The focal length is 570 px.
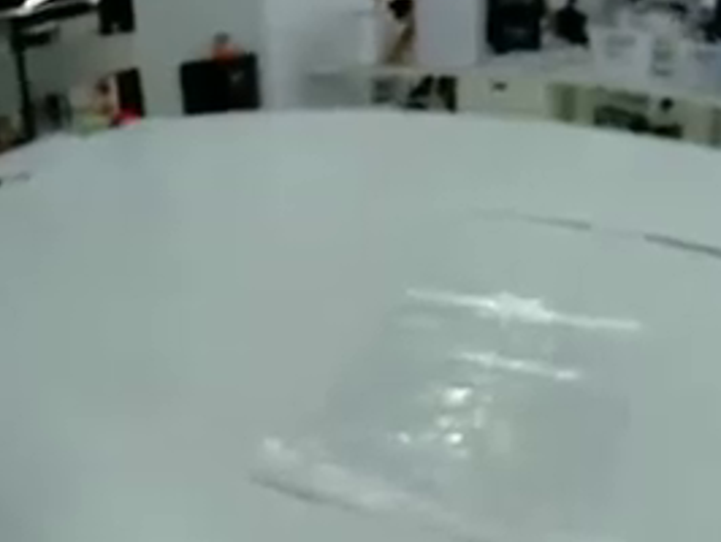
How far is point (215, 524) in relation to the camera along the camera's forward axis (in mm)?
226

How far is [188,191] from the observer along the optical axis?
2.410ft

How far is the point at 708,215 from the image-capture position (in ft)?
1.89

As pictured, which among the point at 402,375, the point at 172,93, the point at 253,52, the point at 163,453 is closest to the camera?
the point at 163,453

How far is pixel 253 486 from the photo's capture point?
24.8 cm

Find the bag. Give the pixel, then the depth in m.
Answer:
(475, 418), 0.283 m

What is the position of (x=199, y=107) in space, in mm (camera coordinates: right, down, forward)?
(-769, -796, 2597)

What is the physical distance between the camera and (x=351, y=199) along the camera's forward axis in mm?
644

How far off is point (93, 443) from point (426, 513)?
183 mm

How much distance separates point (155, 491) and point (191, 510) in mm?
23

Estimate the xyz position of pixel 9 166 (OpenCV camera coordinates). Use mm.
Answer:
(-839, -272, 1177)

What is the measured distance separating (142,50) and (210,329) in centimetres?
303.8

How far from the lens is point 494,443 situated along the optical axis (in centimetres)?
26.5

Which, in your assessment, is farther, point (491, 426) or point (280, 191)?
point (280, 191)

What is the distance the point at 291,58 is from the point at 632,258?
2.44 metres

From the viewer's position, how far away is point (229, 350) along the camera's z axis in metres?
0.36

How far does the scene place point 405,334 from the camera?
0.36 m

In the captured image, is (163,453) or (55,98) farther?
(55,98)
